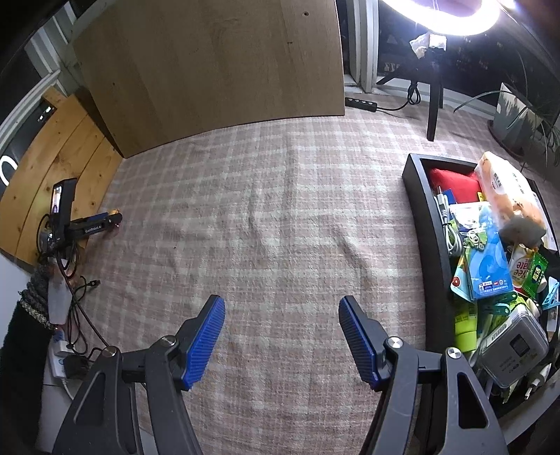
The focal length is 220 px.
**Estimate how far from the lens the red pouch at pixel (453, 185) is. In centimetres, please.**
Approx. 20.7 centimetres.

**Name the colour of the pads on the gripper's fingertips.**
The pads on the gripper's fingertips are blue.

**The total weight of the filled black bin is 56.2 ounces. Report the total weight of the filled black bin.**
56.2 ounces

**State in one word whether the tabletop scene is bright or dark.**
Bright

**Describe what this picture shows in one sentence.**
A pair of gripper fingers reaches over a mostly bare cloth-covered table, with a black bin full of assorted packaged items on the right and a small dark device with cables on the left.

